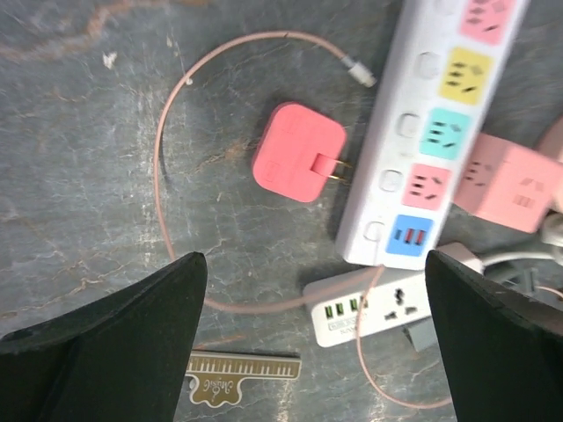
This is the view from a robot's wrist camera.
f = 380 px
To place the white power strip near [454, 35] at the red plug adapter near [303, 138], which direction across the image would it travel, left or right? left
The pink plug adapter near [511, 179] is the destination. Which way should the red plug adapter near [303, 138] be pushed: left or right? right
For the pink plug adapter near [511, 179] to reach the white power strip near [454, 35], which vertical direction in the image does it need to move? up
Is the pink plug adapter near [511, 179] too wide to go between the gripper's fingers at their full opening of 30 mm? Yes.
Is a gripper opening of 100 mm too small to fit around the red plug adapter near [303, 138]? No.
